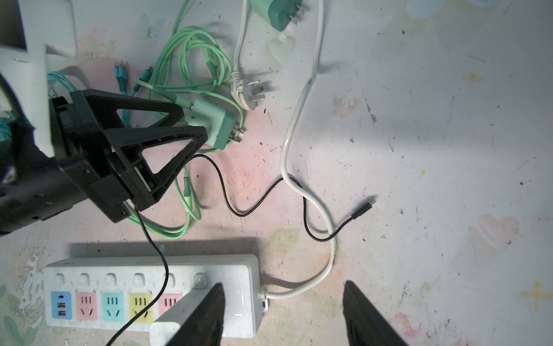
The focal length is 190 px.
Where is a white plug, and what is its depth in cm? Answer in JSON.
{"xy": [246, 95], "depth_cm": 22.2}
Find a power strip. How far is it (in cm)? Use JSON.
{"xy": [98, 291], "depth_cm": 24.9}
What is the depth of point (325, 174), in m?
0.228
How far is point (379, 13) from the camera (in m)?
0.219
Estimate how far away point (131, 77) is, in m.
0.281
